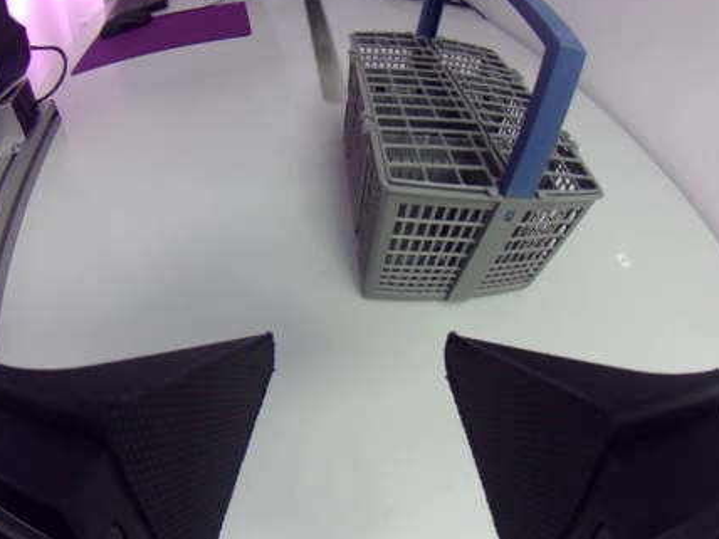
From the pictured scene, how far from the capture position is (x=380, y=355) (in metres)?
0.262

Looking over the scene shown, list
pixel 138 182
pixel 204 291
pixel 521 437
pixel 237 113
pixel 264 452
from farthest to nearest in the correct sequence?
pixel 237 113
pixel 138 182
pixel 204 291
pixel 264 452
pixel 521 437

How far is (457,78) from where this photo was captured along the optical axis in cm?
26.8

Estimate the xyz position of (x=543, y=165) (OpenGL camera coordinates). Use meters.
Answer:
(0.096, 0.053, -0.177)

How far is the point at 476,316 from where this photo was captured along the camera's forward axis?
0.286 metres

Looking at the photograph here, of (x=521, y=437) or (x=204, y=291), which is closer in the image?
(x=521, y=437)

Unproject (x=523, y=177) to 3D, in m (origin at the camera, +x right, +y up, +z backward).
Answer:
(0.086, 0.048, -0.184)

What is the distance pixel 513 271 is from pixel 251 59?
483 mm

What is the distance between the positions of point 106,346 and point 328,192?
0.235 meters

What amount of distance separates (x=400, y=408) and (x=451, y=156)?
0.530 feet

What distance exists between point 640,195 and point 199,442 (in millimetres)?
556

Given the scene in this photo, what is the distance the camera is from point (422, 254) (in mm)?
242

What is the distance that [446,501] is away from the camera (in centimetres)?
20.6

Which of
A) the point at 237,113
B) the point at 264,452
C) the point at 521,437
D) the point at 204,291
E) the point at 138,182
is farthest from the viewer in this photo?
the point at 237,113

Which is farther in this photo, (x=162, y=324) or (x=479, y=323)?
(x=479, y=323)

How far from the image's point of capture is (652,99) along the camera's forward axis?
44.7cm

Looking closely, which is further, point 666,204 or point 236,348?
point 666,204

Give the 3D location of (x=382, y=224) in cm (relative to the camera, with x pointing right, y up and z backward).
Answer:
(1.3, 2.6, -21.6)

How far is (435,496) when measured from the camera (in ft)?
0.681

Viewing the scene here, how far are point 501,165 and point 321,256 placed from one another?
0.158 metres

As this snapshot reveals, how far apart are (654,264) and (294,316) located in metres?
0.389

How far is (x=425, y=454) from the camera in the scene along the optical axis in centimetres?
22.4

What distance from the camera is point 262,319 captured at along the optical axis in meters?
0.268
